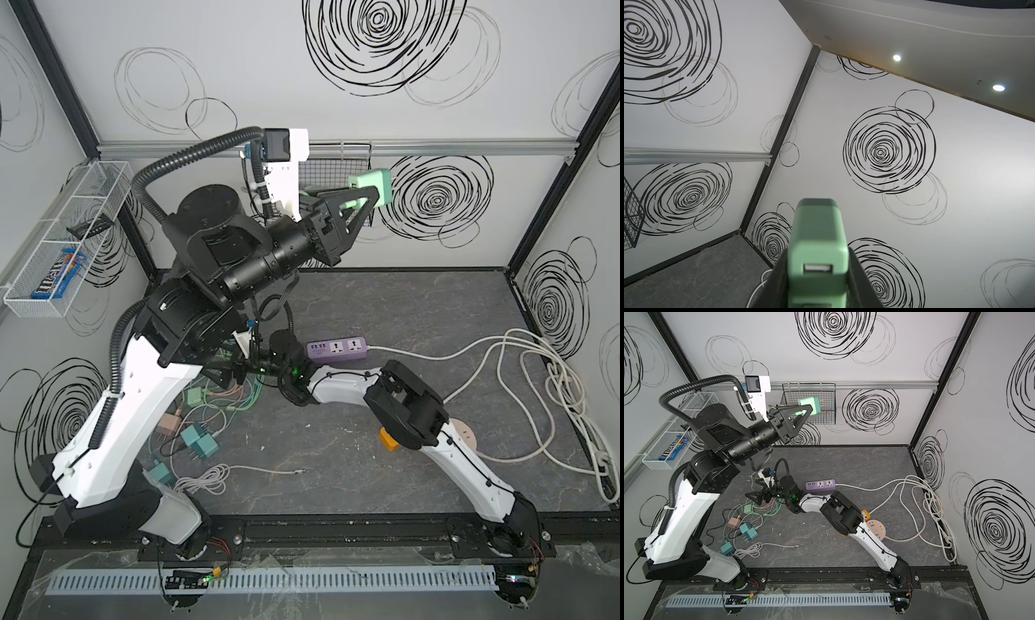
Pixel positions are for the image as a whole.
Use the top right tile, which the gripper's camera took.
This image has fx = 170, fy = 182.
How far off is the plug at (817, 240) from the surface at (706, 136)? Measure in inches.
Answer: About 24.3 inches
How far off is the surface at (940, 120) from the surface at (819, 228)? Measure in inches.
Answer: About 25.9 inches
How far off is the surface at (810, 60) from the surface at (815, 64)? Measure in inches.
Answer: About 1.2 inches
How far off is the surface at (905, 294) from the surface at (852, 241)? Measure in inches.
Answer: About 9.4 inches
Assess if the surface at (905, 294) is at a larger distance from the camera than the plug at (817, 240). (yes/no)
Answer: Yes
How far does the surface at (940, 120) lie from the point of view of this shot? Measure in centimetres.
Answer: About 60.5 centimetres
